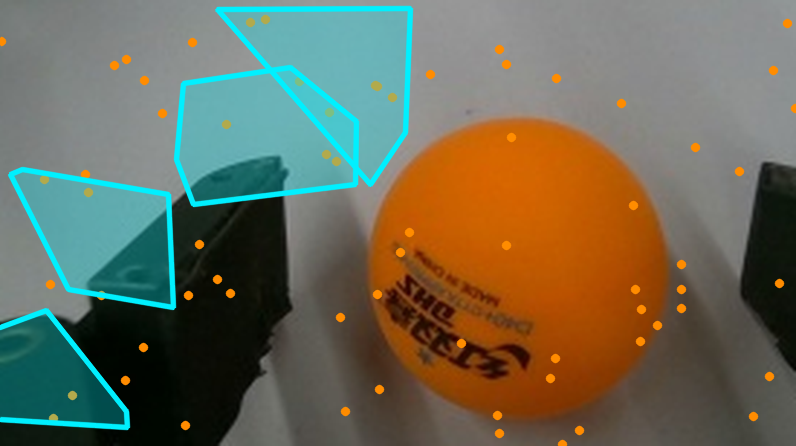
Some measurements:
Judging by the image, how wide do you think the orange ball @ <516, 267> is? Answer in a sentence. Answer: From the image, the width of the orange ball @ <516, 267> is estimated at 0.038 m.
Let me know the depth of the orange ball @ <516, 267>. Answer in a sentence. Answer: The depth of the orange ball @ <516, 267> is 0.070 m.
